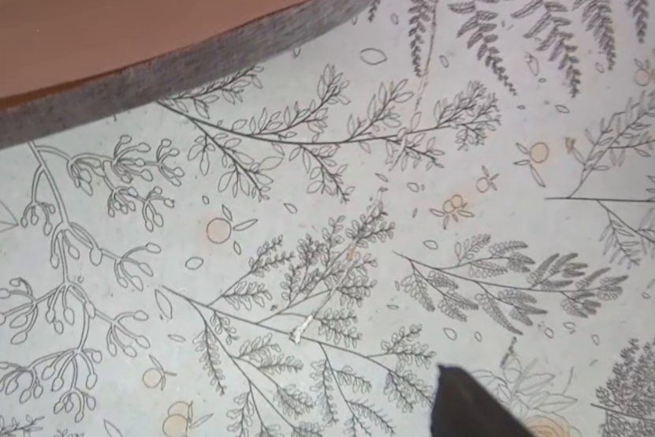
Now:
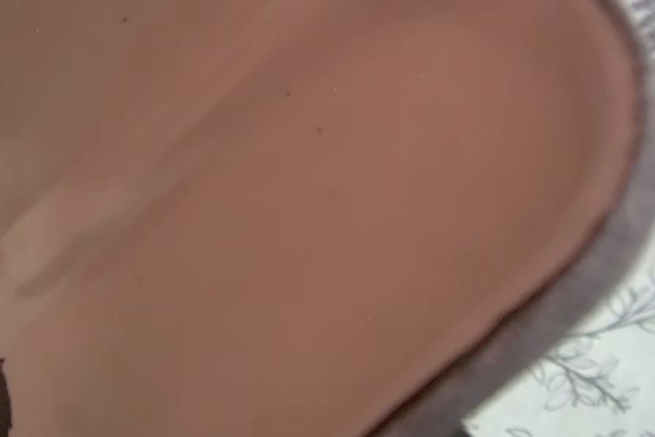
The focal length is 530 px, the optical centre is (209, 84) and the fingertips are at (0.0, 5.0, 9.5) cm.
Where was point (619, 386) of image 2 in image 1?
[346, 183]
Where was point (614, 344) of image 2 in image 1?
[347, 152]
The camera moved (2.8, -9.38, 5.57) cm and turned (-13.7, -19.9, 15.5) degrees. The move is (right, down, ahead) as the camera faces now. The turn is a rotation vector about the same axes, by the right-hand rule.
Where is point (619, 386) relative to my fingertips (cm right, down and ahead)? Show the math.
Match in image 1: (346, 183)
Lens distortion: small
Without the rotation = (346, 183) rotated by (13.7, 19.9, -15.5) degrees = (576, -13)
Parallax in y = -13 - 386 = -399 px
Pixels from centre = -13 - 84 = -97 px
Depth = (focal length · move down - pixels from centre · move ahead) / parallax = (530 · (-9.38) - (-97) · 5.57) / (-399) = (-4971.4 - (-540.29)) / (-399) = -4431.11 / (-399) = 11.1 cm
Right of the camera ≈ 8.6 cm
Down from the camera ≈ 5.9 cm
Offset = (right, down, depth) - fingertips = (8.6, 5.9, 11.1) - (0.0, 5.0, 9.5) = (8.6, 0.9, 1.6) cm
Between the fingers? no
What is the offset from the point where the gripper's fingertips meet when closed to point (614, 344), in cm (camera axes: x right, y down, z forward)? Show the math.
Match in image 1: (347, 152)
Lens distortion: small
Without the rotation = (347, 152) rotated by (13.7, 19.9, -15.5) degrees = (571, -50)
Parallax in y = -50 - 344 = -394 px
Pixels from centre = -50 - 84 = -134 px
Depth = (focal length · move down - pixels from centre · move ahead) / parallax = (530 · (-9.38) - (-134) · 5.57) / (-394) = (-4971.4 - (-746.38)) / (-394) = -4225.02 / (-394) = 10.7 cm
Right of the camera ≈ 8.2 cm
Down from the camera ≈ 4.9 cm
Offset = (right, down, depth) - fingertips = (8.2, 4.9, 10.7) - (0.0, 5.0, 9.5) = (8.2, -0.1, 1.2) cm
Between the fingers? no
